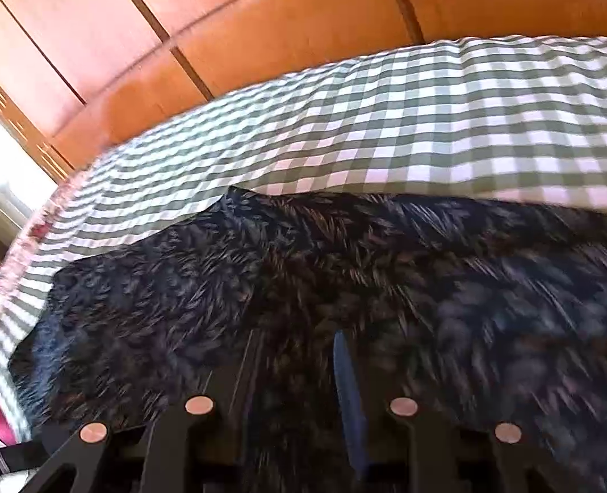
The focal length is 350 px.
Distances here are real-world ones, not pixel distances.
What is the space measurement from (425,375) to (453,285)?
0.043 m

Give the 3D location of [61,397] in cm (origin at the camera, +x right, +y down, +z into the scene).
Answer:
(-19.5, 12.1, 21.4)

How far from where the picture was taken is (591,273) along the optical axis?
0.110m

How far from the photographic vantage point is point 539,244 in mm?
137

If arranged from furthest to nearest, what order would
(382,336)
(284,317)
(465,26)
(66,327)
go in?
(465,26), (66,327), (284,317), (382,336)

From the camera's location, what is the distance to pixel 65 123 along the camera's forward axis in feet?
2.756

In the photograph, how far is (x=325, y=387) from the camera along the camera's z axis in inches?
5.77

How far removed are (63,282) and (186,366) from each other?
0.880ft

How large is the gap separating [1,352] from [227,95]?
0.581 meters

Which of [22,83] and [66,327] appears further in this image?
[22,83]

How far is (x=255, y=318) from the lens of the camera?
202 millimetres

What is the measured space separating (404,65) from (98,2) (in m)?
0.574

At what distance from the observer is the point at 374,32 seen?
0.401 metres

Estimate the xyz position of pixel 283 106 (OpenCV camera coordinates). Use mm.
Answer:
(-24, -167, 397)

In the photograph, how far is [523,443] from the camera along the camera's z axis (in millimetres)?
63

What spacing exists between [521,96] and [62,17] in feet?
2.705

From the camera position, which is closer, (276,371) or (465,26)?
(276,371)

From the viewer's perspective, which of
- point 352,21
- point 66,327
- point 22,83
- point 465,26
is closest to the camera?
point 66,327

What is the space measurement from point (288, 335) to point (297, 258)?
5.1cm

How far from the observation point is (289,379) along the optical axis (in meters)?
0.156

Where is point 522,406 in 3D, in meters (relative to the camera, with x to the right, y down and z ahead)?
(0.081, 0.058, 0.101)

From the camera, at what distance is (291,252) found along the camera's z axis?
0.214 meters

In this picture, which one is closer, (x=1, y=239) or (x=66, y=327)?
(x=66, y=327)
